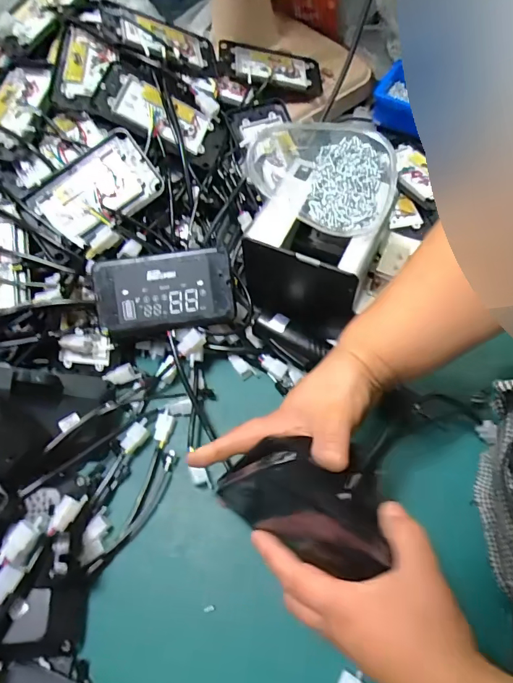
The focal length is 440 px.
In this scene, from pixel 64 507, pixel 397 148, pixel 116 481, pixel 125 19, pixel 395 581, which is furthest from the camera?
pixel 397 148

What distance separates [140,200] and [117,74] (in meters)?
0.174

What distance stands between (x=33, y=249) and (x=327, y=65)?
0.542 meters

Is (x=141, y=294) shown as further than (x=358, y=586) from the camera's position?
Yes

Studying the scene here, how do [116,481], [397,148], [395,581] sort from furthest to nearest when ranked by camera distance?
[397,148] → [116,481] → [395,581]

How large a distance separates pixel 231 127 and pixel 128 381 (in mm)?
358

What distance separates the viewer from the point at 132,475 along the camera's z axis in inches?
19.07

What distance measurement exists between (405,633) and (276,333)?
31.0 cm

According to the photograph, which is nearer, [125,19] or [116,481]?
[116,481]

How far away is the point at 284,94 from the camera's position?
658 millimetres

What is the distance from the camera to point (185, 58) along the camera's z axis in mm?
596

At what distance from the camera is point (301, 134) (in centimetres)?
46.5

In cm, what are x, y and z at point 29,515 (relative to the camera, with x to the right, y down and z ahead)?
(-21.8, 16.8, 42.1)

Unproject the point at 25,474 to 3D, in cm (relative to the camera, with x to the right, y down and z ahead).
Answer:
(-22.8, 13.1, 43.2)

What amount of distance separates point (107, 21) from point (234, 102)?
0.188 m

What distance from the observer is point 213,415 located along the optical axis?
510mm

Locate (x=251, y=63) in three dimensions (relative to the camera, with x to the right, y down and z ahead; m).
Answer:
(-0.008, -0.414, 0.652)

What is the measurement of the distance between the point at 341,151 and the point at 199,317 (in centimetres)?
23.5

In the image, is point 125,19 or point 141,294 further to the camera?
point 125,19

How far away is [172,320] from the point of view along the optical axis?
0.491m

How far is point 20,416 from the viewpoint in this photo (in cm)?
44.0

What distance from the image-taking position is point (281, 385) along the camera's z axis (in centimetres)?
51.6

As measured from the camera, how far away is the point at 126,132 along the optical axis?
0.511 metres
